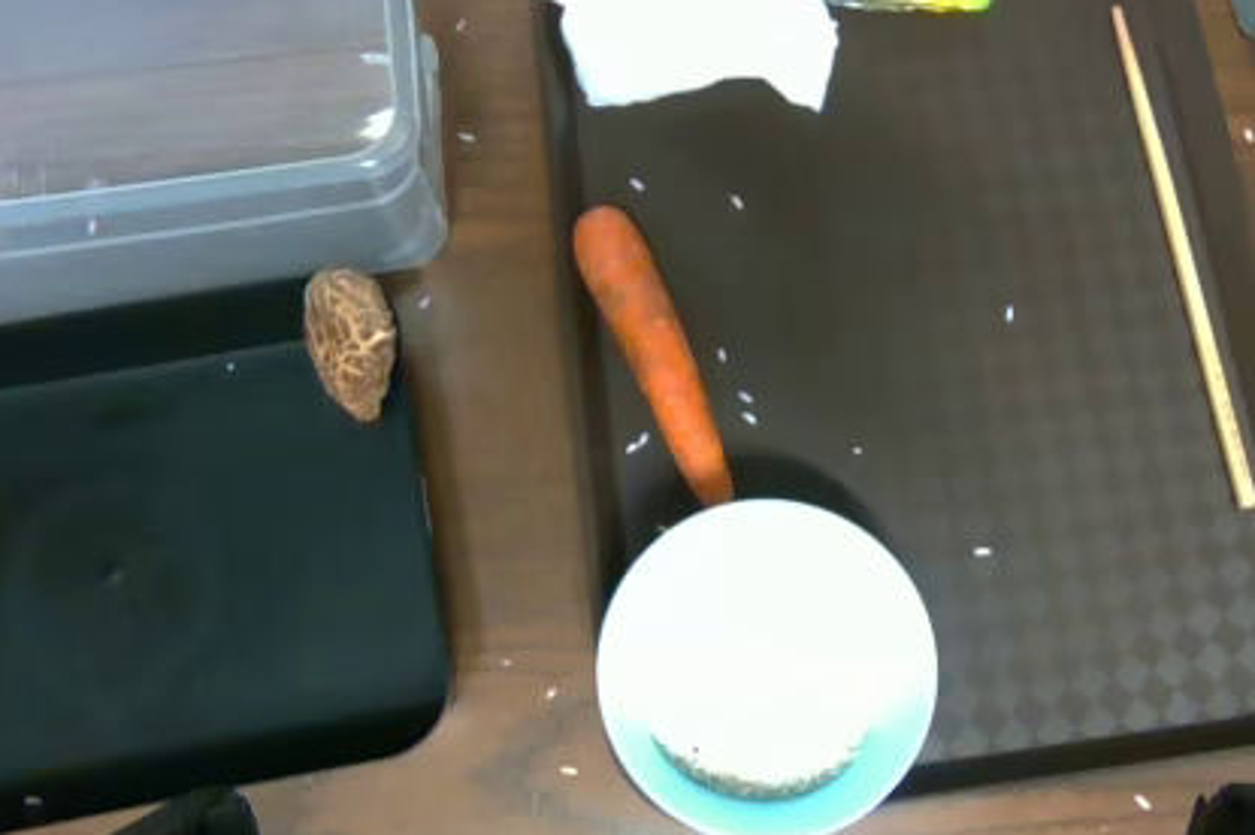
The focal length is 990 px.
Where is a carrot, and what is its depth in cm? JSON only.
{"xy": [612, 249], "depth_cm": 39.6}
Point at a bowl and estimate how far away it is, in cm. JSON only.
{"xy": [766, 585], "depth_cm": 37.5}
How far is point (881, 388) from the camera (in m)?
0.415
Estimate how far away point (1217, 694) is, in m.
0.395
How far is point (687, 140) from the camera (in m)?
0.434
